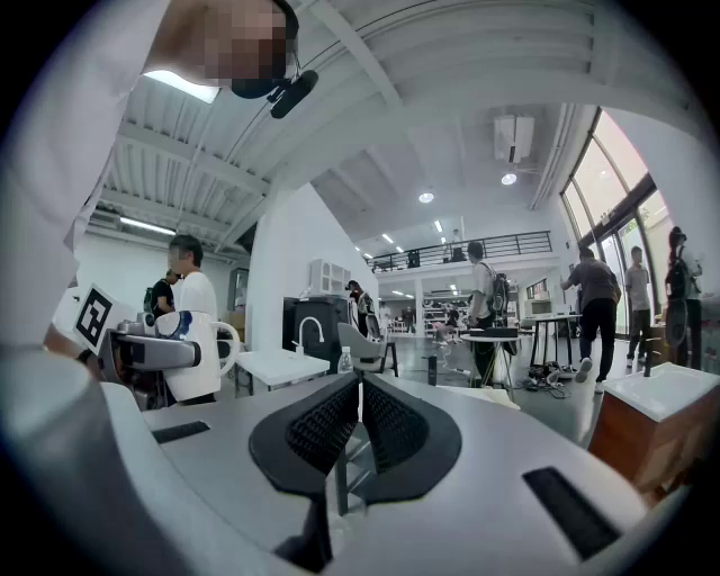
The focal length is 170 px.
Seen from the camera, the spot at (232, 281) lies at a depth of 2.79 meters.
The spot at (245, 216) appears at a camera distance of 2.22 meters.
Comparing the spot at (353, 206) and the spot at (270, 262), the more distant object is the spot at (353, 206).
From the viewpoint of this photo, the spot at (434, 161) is 4.47 meters away.
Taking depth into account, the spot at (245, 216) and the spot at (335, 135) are 1.88 meters apart.
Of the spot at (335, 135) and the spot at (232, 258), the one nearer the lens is the spot at (335, 135).
